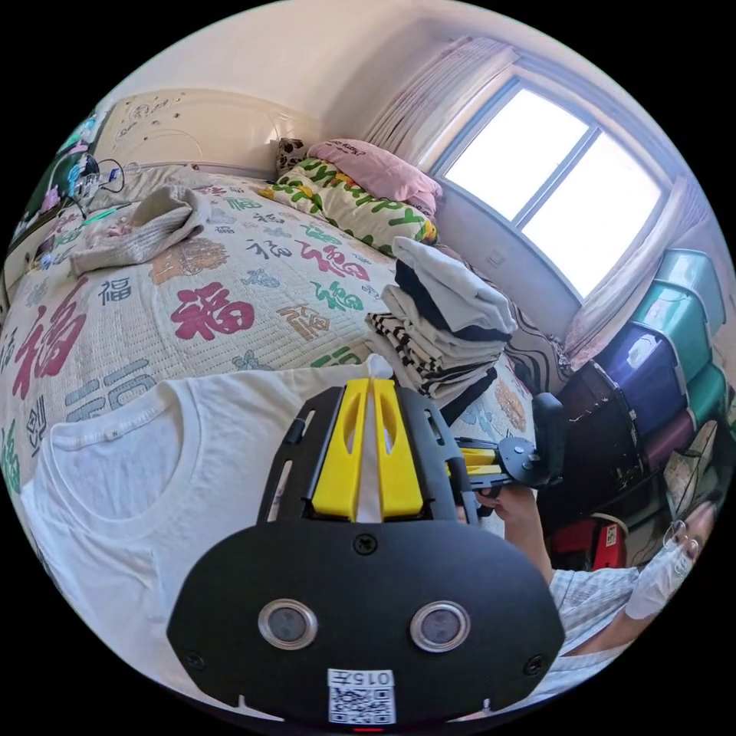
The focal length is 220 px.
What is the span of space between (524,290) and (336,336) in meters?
1.247

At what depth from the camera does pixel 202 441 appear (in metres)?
0.156

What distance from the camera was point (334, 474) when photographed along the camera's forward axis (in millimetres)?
70

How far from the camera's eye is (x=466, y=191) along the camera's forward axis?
971 mm

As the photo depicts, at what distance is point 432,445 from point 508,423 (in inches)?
21.24

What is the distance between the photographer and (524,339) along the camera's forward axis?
0.865 m

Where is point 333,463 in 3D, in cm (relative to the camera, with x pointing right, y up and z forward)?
(-1.4, -3.2, 7.4)

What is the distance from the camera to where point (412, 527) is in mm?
49

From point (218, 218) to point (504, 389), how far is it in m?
0.993

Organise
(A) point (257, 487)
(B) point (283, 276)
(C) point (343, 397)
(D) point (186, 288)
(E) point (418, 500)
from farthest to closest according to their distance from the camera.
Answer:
(B) point (283, 276)
(D) point (186, 288)
(A) point (257, 487)
(C) point (343, 397)
(E) point (418, 500)

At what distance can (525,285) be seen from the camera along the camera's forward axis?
3.291 feet

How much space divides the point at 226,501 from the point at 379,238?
3.205 ft

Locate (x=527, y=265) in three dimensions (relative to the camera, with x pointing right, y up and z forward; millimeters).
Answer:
(911, 641, 964)

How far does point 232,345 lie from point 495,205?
1.677 m

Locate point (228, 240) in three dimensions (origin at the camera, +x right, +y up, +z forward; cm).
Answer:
(-32.0, 30.1, 35.9)

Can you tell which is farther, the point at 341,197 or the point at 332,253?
the point at 341,197

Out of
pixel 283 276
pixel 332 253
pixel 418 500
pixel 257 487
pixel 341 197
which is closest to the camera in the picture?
pixel 418 500

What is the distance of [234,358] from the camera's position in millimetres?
225

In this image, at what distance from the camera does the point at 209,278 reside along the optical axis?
27.2 centimetres

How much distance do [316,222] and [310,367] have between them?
74.0 centimetres

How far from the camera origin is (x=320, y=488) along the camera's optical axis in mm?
65

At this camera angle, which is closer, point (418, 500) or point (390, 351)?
point (418, 500)
